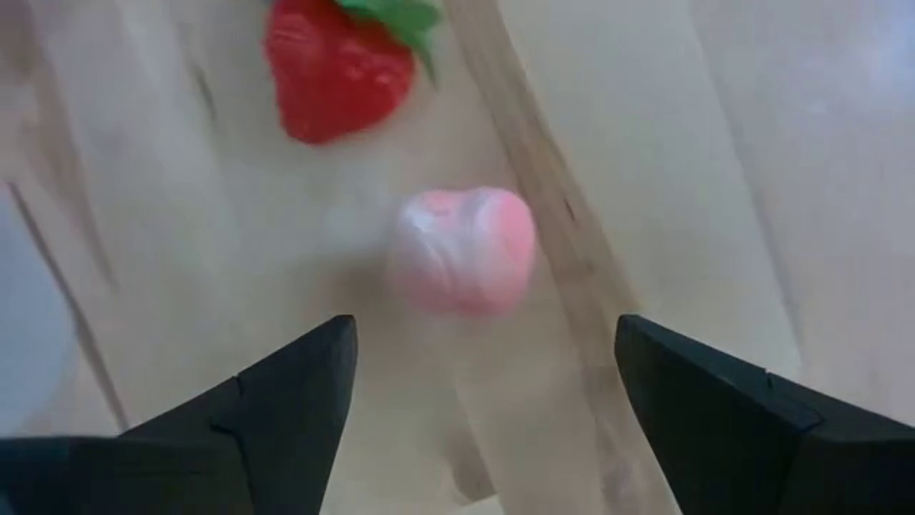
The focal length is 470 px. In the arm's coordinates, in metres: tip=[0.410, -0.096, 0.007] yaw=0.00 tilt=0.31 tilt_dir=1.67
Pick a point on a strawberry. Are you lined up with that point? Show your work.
Strawberry: at (340, 43)
Where the gripper would land: (496, 325)
Gap right in the image ≈ -0.032 m
Gap up in the image ≈ 0.061 m
Image right, in the arm's axes = (cos(yaw), sin(yaw)) = (cos(0.00), sin(0.00)) = (1.000, 0.000)
Image up, in the arm's axes = (-sin(yaw), cos(yaw)) = (0.000, 1.000)
Move = gap right * image right + gap up * image up = -0.032 * (1.000, 0.000) + 0.061 * (0.000, 1.000) = (-0.032, 0.061) m
New position = tip + move = (0.410, -0.096) + (-0.032, 0.061) = (0.378, -0.035) m
Length of the move = sqrt((-0.032)^2 + 0.061^2) = 0.069 m
Lined up (within 0.02 m)? 0.069 >= 0.02, so no
